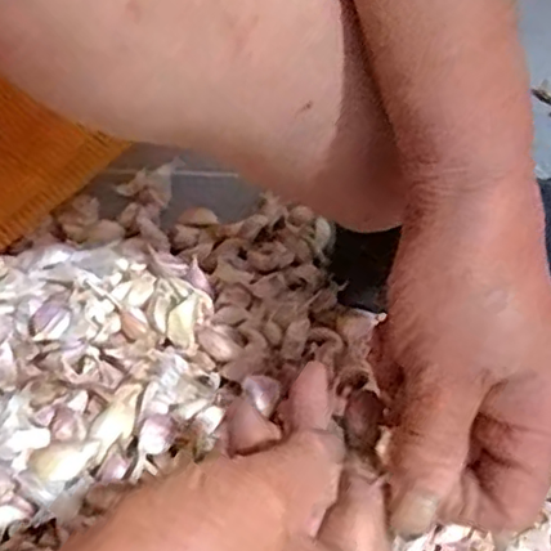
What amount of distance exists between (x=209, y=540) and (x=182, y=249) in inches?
9.98

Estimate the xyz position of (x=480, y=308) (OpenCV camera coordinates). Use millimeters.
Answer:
(70, 11, 254)

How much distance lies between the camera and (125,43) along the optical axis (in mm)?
225

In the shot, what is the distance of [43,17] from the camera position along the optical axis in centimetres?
21.3

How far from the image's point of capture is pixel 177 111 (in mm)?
259

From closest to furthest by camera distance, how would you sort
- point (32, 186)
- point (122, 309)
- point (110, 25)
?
point (110, 25) → point (122, 309) → point (32, 186)

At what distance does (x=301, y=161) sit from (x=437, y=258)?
75 mm

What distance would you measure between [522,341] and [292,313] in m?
0.19

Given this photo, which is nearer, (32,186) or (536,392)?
(536,392)

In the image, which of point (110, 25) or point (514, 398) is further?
point (514, 398)

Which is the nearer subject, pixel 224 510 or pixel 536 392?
pixel 224 510

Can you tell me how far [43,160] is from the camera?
48.7cm

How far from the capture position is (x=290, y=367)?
1.343ft

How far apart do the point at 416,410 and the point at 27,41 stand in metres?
0.18

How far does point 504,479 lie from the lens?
0.28 meters

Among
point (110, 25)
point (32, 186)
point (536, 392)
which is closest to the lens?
point (110, 25)

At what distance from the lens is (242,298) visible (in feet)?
1.43

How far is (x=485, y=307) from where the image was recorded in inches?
10.03

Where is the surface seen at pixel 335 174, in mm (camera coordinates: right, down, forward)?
(25, -43, 309)

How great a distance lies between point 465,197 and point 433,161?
17 millimetres

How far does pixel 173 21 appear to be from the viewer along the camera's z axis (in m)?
0.23

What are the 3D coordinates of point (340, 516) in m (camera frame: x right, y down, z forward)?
(0.024, 0.084, 0.282)

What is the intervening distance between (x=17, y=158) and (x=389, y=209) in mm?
277
